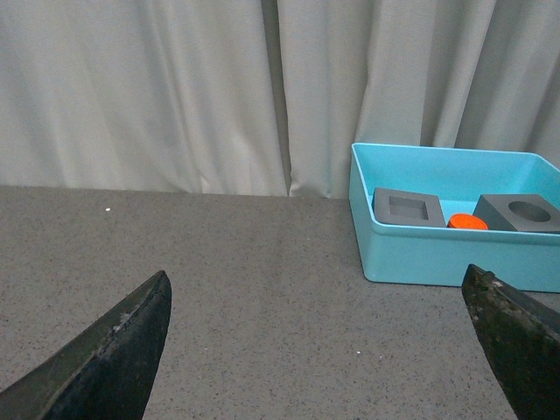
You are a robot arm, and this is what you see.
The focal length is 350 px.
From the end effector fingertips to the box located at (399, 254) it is 35.8 cm.
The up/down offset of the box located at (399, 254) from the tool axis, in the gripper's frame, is 19.0 cm down.
